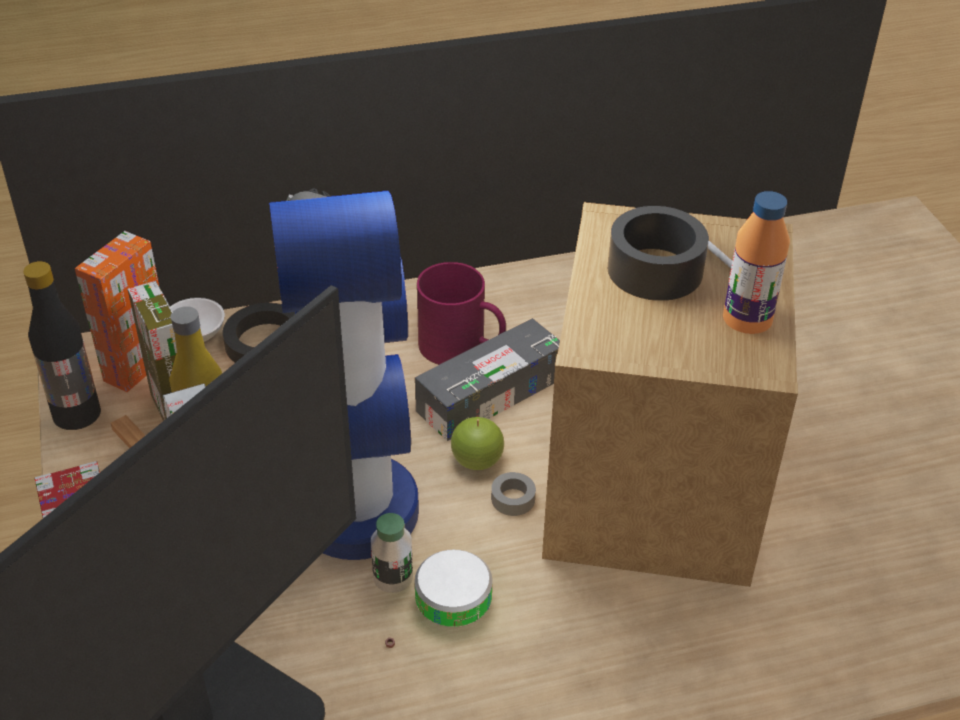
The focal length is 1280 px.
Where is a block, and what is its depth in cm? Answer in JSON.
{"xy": [127, 431], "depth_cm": 158.6}
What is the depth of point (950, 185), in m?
3.611
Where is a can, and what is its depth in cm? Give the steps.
Pixel: (453, 588)
Edges: (415, 588), (491, 588)
Size in the image = 491 - 415 = 76 px
True size ≈ 8.2 cm
Distance = focal length · true size / size in the image = 1280 · 8.2 / 76 = 138.1 cm
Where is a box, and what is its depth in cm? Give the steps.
Pixel: (487, 377)
Edges: (473, 348), (505, 409)
Size in the image = √((505 - 473)² + (409 - 348)²) = 69 px
True size ≈ 8.8 cm
Distance = focal length · true size / size in the image = 1280 · 8.8 / 69 = 163.2 cm
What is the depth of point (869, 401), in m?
1.659
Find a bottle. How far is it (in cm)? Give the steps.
Pixel: (391, 554)
Edges: (371, 553), (411, 552)
Size in the image = √((411 - 371)² + (553 - 552)²) = 40 px
True size ≈ 4.3 cm
Distance = focal length · true size / size in the image = 1280 · 4.3 / 40 = 137.6 cm
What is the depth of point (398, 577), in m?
1.405
